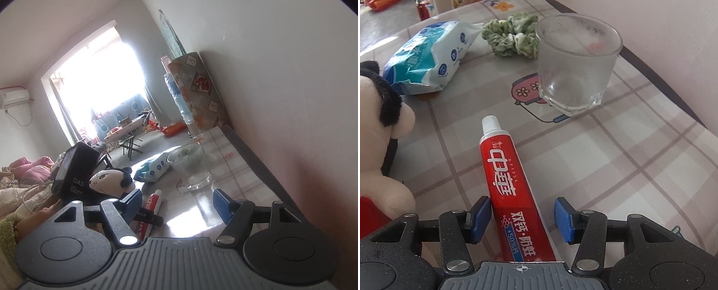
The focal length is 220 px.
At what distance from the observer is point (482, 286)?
0.051 m

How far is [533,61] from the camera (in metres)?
0.260

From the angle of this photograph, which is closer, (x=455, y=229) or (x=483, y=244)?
(x=455, y=229)

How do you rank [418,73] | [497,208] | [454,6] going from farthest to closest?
[454,6]
[418,73]
[497,208]

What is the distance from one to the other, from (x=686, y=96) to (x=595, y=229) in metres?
0.413

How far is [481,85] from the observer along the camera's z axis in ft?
0.774

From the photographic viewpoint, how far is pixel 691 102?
35.7 cm

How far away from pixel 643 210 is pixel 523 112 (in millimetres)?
144

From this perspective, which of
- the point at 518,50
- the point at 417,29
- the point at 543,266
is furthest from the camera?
the point at 417,29

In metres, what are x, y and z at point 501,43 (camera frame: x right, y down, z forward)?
(-0.044, -0.124, 0.245)

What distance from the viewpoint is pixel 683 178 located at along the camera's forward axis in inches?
6.54

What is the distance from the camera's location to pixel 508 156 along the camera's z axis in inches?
5.92

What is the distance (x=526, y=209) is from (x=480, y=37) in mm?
264

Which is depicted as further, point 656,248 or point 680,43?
point 680,43

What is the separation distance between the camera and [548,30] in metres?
0.178

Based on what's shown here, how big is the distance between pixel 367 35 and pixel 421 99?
1715 millimetres

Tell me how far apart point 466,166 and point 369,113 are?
9.4 cm

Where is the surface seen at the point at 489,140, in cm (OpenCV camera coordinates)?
(-3.6, -0.3, 16.0)

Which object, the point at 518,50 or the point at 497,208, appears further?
the point at 518,50

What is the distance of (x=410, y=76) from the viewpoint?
19.1cm

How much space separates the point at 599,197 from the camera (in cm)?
16.7

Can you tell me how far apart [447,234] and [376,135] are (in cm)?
10.0

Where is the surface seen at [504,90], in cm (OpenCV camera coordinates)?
(-3.7, -6.1, 23.3)
